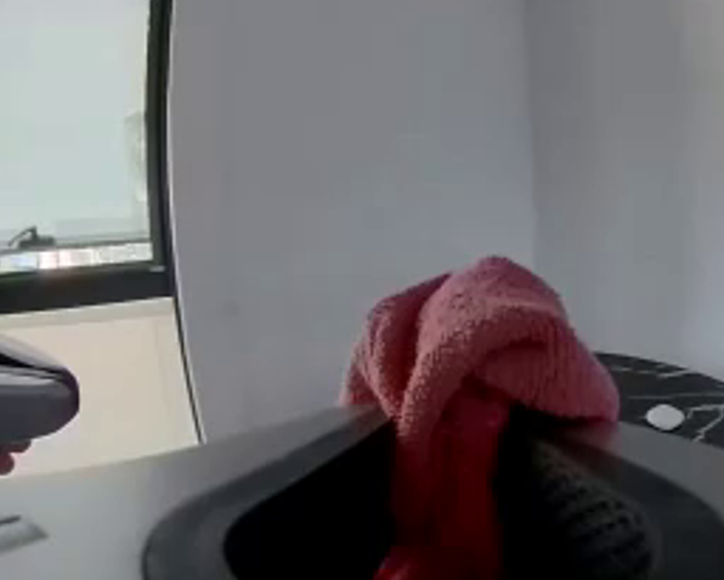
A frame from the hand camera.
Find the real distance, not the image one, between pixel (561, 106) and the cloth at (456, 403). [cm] 130.6 centimeters
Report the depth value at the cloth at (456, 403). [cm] 9.3 centimeters
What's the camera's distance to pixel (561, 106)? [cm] 111.5 centimeters
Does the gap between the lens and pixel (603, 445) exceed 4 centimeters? yes
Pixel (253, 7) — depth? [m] 0.830 meters
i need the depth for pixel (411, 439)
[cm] 9.7 centimeters
